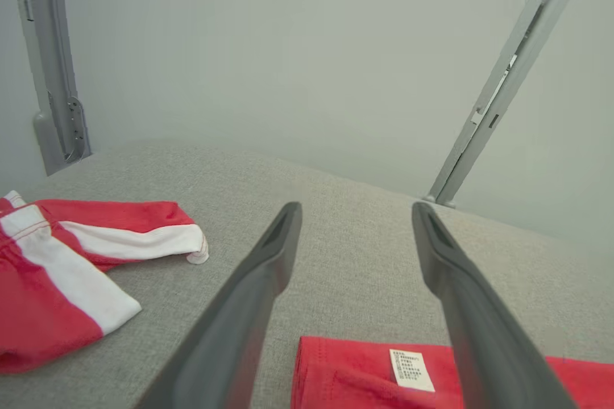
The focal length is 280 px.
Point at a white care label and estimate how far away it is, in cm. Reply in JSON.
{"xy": [409, 364], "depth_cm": 19.7}
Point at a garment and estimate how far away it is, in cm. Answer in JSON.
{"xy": [55, 242], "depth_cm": 18.1}
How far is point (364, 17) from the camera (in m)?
0.578
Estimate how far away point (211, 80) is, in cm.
65.7
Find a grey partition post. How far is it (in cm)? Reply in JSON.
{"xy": [530, 33], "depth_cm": 58.1}
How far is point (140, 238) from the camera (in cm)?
21.7
